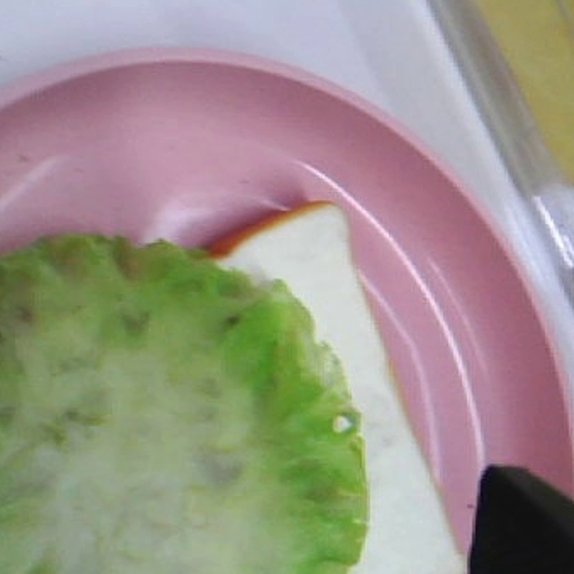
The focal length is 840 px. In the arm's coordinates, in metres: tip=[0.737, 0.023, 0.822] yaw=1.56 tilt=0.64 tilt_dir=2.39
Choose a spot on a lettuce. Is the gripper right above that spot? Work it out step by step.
Lettuce: pixel (128, 517)
Spot straight below the gripper: (73, 482)
Gap right in the picture ≈ 0.012 m
Gap up in the picture ≈ -0.009 m
Picture right, in the arm's axes = (cos(yaw), sin(yaw)) = (cos(1.56), sin(1.56)) = (0.011, 1.000)
Picture up, in the arm's axes = (-sin(yaw), cos(yaw)) = (-1.000, 0.011)
Move = gap right · picture right + gap up · picture up = 0.012 · (0.011, 1.000) + (-0.009) · (-1.000, 0.011) = (0.009, 0.012) m
Goal = tip + move = (0.737, 0.023) + (0.009, 0.012) = (0.746, 0.035) m
Length of the move = √(0.009² + 0.012²) = 0.015 m
Lined up (within 0.02 m)? 0.015 < 0.02, so yes
